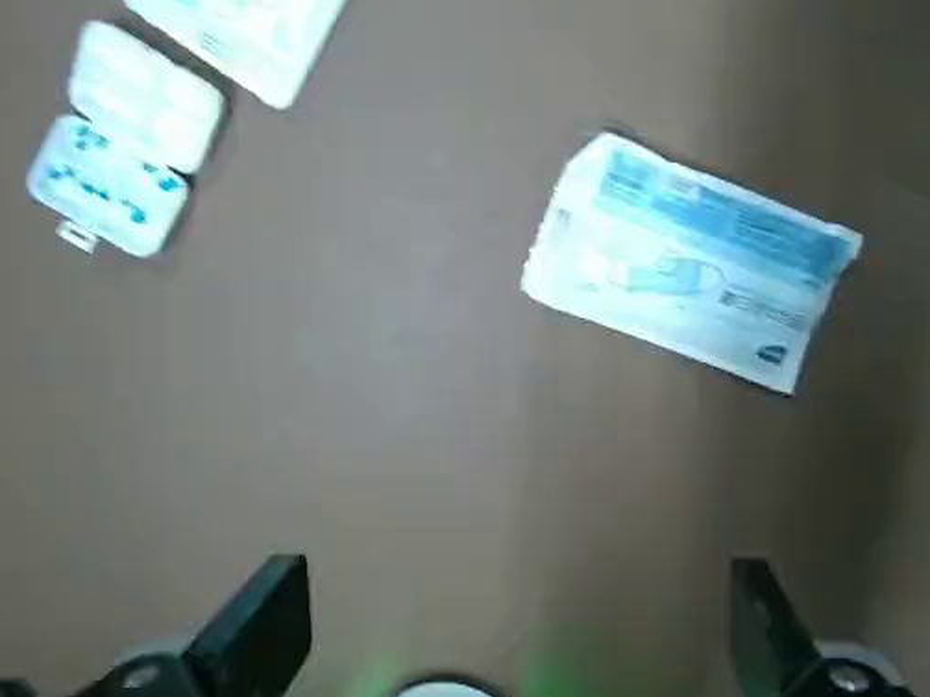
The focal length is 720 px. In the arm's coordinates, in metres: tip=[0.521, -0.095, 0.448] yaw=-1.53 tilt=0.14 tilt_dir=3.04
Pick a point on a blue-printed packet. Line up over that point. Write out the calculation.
Blue-printed packet: pixel (655, 250)
Going straight down, the gripper lands at: (571, 253)
Error right in the image ≈ 0.067 m
Error up in the image ≈ 0.003 m
Image right, in the arm's axes = (cos(yaw), sin(yaw)) = (cos(-1.53), sin(-1.53)) = (0.041, -0.999)
Image up, in the arm's axes = (-sin(yaw), cos(yaw)) = (0.999, 0.041)
Move = error right * image right + error up * image up = 0.067 * (0.041, -0.999) + 0.003 * (0.999, 0.041) = (0.006, -0.067) m
Goal = tip + move = (0.521, -0.095) + (0.006, -0.067) = (0.527, -0.162) m
Length of the move = sqrt(0.006^2 + (-0.067)^2) = 0.067 m
Lined up before the move (within 0.02 m)? 0.067 >= 0.02, so no
